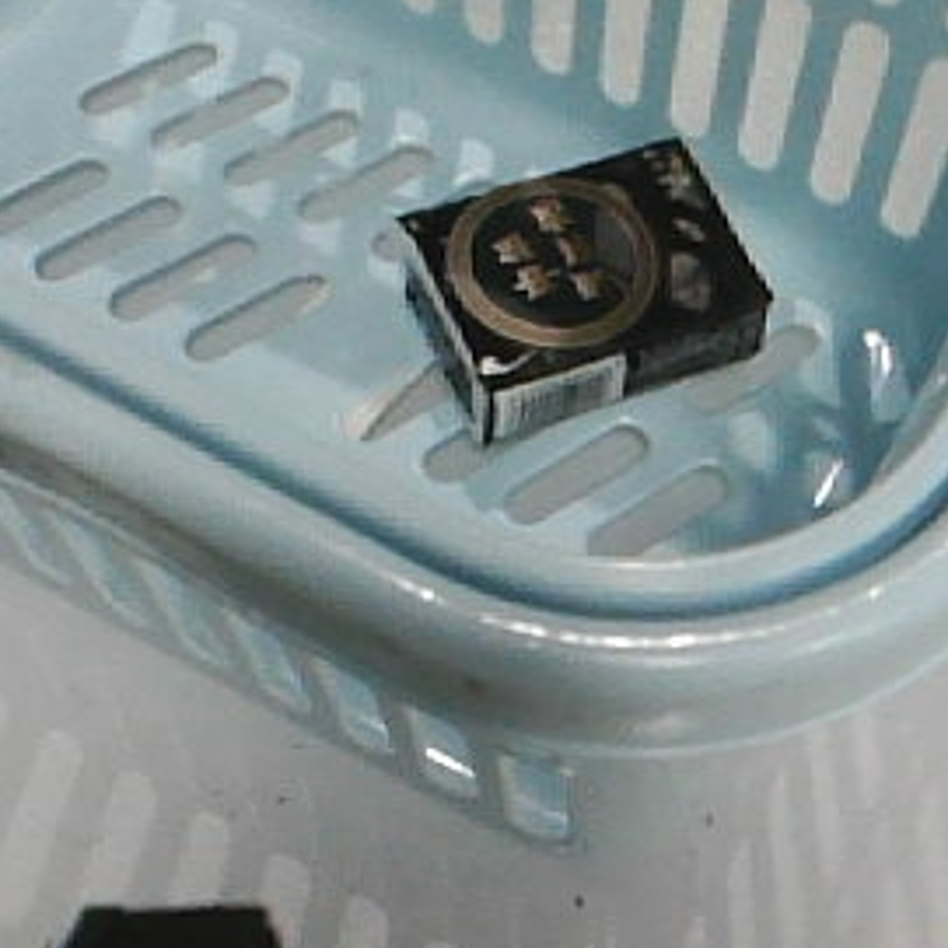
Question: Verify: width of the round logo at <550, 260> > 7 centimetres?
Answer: no

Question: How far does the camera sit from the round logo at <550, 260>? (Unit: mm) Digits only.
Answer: 400

